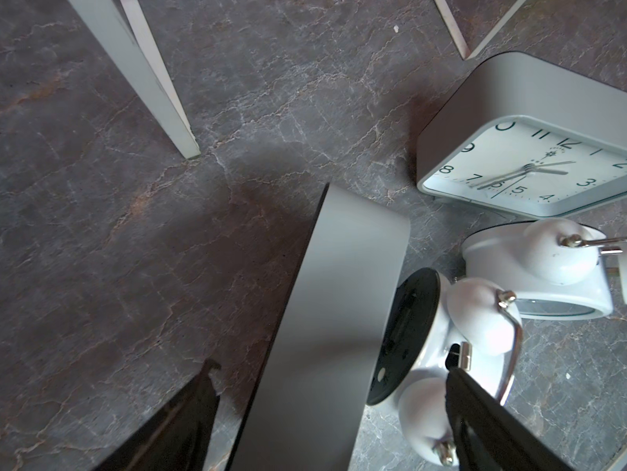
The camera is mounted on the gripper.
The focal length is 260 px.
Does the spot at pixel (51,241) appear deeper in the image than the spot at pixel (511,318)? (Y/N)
Y
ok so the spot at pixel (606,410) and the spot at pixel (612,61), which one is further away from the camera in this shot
The spot at pixel (612,61)
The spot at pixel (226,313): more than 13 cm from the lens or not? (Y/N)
Y
